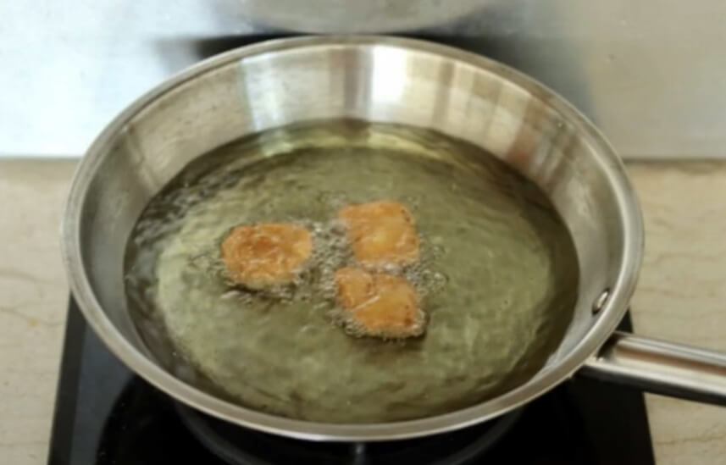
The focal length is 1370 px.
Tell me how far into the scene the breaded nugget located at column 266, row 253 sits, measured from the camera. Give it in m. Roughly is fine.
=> about 0.71 meters
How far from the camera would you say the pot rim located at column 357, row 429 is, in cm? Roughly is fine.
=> about 58 centimeters
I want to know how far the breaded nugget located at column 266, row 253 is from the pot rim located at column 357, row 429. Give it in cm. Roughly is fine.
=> about 16 centimeters
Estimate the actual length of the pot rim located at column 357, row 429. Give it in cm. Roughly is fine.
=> about 26 centimeters
